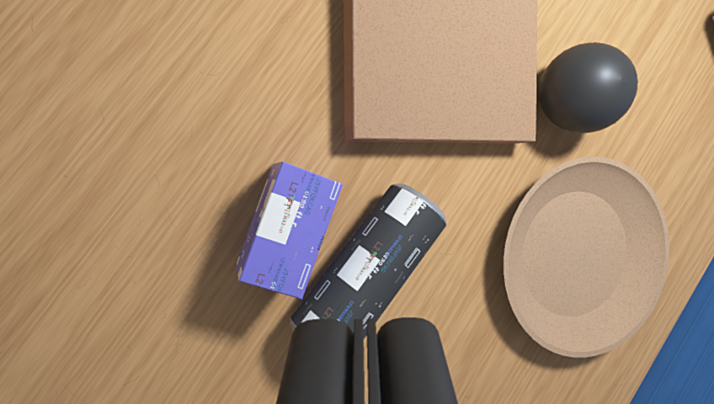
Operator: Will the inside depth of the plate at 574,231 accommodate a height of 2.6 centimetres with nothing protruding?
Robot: no
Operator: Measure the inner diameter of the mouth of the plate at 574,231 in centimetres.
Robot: ~17.0 centimetres
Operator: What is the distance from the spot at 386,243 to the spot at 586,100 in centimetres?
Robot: ~19.1 centimetres
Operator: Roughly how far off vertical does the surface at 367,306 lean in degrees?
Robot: ~80°
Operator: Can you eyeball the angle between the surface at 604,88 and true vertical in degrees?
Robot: ~67°
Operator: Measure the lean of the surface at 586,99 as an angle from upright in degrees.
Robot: ~41°
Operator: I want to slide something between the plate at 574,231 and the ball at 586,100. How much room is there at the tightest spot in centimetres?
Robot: ~2.2 centimetres
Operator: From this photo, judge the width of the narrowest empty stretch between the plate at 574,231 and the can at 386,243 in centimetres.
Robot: ~6.2 centimetres
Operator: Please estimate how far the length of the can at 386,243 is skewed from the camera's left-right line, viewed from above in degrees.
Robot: ~51°
